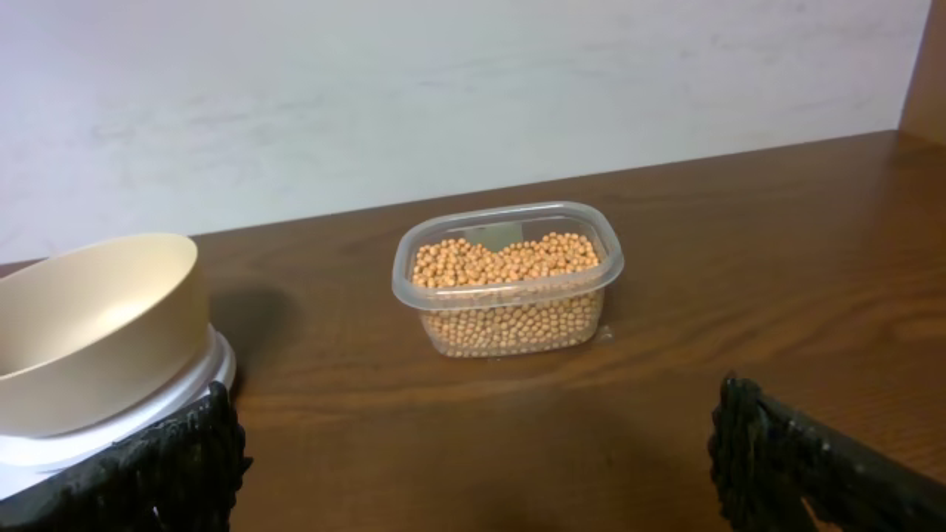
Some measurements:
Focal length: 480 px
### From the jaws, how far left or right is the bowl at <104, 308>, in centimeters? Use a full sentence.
The sideways correction needed to align the end effector with the bowl at <104, 308> is 29.1 cm to the left.

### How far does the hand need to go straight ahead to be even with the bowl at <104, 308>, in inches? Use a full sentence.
Looking down the gripper's axis, the fingertips are behind the bowl at <104, 308> by 10.0 in.

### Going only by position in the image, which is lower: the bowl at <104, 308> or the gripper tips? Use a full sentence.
The gripper tips are lower in the image.

